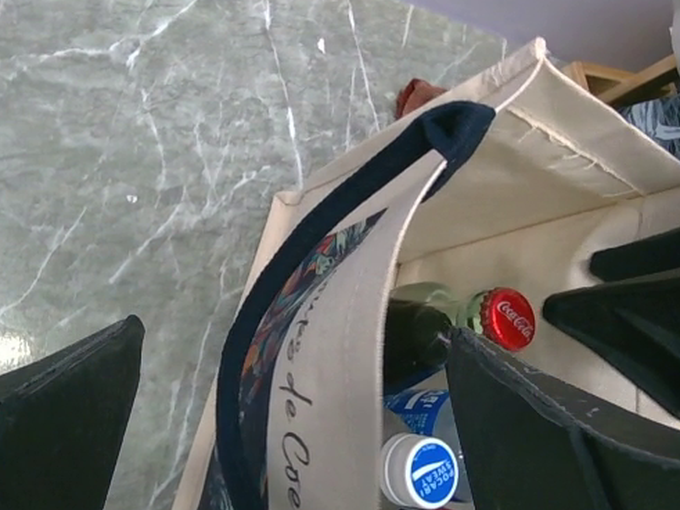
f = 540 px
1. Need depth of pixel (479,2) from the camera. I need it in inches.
25.3 in.
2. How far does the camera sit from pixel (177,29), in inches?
Around 18.0 in.
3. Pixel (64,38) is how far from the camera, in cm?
About 40.5 cm.
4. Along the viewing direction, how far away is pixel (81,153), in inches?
That's 15.3 in.
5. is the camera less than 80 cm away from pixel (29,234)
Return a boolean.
true
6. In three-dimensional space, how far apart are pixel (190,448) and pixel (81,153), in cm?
Looks like 22.9 cm.
